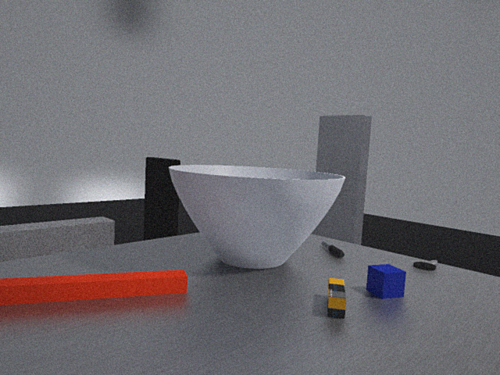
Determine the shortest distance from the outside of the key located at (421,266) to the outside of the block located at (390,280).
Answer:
About 11cm.
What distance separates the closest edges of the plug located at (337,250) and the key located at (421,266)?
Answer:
About 9cm.
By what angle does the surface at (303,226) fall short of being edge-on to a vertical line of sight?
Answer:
About 33 deg.
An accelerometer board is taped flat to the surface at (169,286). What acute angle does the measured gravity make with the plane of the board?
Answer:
About 0 deg.
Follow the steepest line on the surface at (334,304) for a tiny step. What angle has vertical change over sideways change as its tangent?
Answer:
About 90 deg.
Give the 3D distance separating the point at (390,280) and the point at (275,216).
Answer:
About 13cm.
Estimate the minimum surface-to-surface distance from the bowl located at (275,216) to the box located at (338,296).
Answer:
About 7cm.
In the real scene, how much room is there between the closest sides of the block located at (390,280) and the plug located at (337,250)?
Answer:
About 11cm.
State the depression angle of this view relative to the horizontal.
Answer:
About 6 deg.
